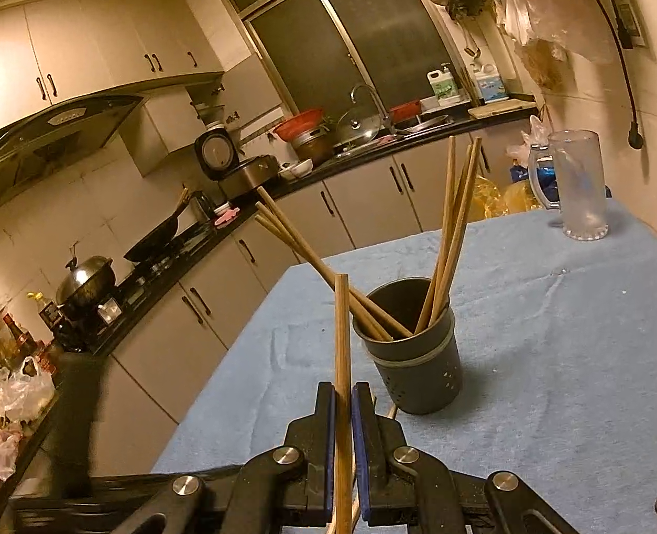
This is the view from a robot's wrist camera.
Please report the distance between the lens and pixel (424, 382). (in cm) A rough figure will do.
It's about 24 cm away.
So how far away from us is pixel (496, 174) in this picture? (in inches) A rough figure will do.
The depth is 49 in.
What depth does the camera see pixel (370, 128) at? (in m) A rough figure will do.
Around 1.90 m.
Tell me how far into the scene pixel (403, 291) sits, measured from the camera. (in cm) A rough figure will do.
Somewhere near 28 cm.
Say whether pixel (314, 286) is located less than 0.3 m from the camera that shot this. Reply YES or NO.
NO
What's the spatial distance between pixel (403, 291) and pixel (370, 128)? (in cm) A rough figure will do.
Roughly 186 cm in a straight line.
